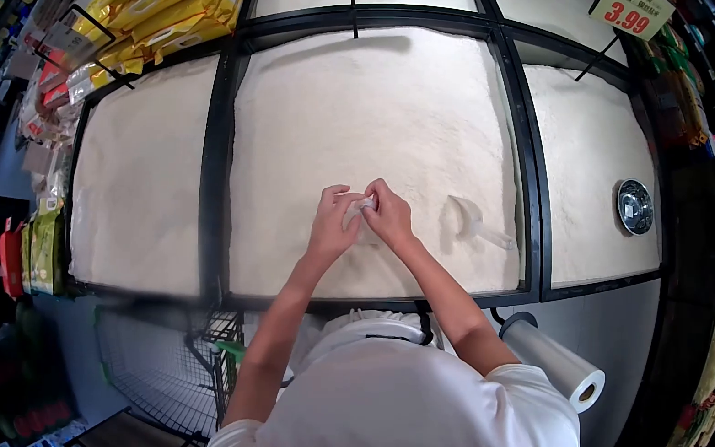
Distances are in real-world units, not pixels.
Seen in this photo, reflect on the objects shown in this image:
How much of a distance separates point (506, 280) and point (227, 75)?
94.2 centimetres

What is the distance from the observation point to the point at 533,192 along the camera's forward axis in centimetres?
59.3

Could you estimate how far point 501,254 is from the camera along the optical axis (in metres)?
0.66

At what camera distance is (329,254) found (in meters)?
0.46

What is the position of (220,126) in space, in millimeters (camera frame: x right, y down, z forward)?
(-357, -260, 646)

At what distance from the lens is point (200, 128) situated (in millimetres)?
654

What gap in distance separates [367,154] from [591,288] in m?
0.70

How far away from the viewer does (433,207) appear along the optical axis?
686 millimetres

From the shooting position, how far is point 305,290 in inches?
17.22

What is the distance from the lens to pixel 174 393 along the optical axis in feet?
2.86

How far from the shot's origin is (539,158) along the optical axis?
59.7 cm

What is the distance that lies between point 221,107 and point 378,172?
46.1 centimetres

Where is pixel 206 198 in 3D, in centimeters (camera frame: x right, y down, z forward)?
(-37.2, -6.5, 62.2)

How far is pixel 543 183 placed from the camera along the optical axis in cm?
59.2

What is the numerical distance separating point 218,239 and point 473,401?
0.62 metres

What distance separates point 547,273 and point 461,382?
0.51 metres

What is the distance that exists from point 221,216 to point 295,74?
1.375 feet

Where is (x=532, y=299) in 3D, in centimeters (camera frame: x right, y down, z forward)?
(42.2, 17.6, 56.6)
